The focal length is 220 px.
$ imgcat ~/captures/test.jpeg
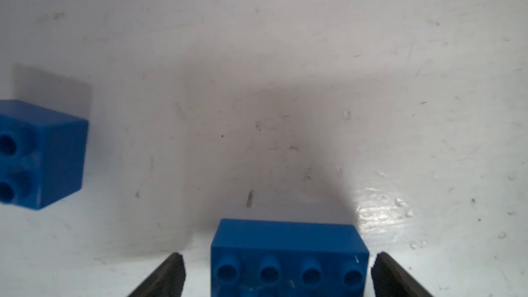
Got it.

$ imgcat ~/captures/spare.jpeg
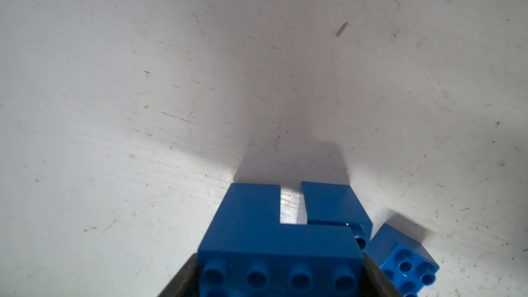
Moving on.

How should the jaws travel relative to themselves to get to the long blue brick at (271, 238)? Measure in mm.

left by 3 millimetres, then up by 16 millimetres, then back by 1 millimetre

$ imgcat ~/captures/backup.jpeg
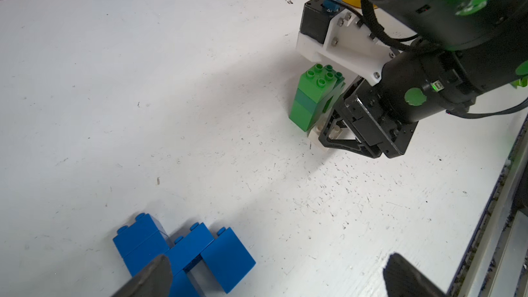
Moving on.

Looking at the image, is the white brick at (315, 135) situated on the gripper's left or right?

right

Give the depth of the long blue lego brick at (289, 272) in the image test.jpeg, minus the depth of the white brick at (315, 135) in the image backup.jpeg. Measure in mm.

-201 millimetres

